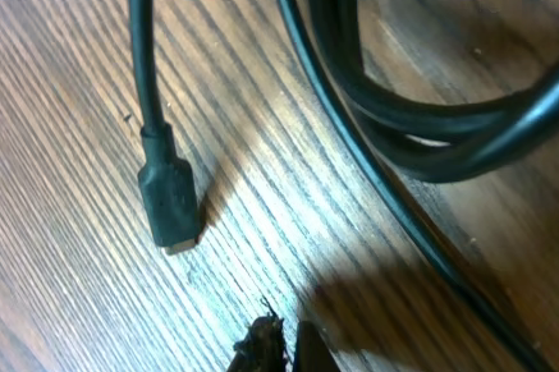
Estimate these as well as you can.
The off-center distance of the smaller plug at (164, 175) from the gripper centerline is 3.3 centimeters left.
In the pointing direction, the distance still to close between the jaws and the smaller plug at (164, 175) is 2.5 centimeters.
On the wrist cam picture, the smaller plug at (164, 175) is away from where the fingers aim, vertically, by 3.0 centimeters up.
